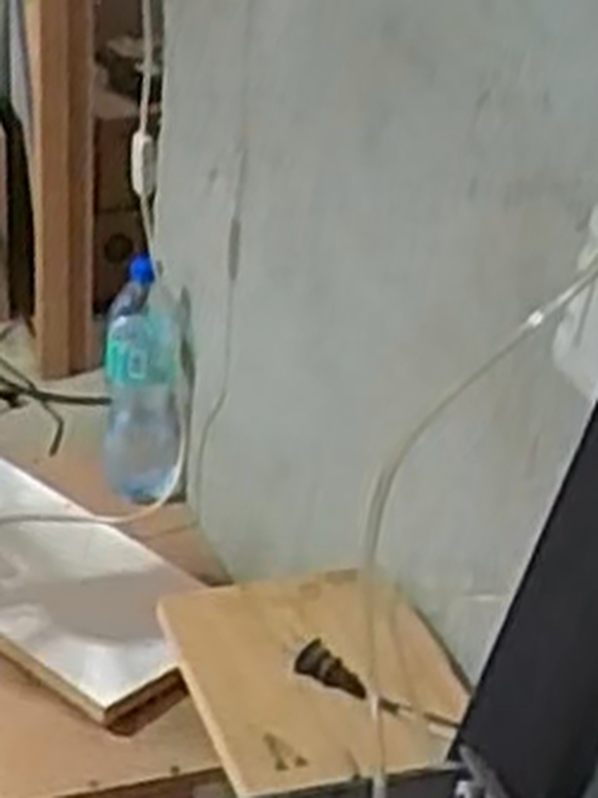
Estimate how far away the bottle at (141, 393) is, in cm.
163.4
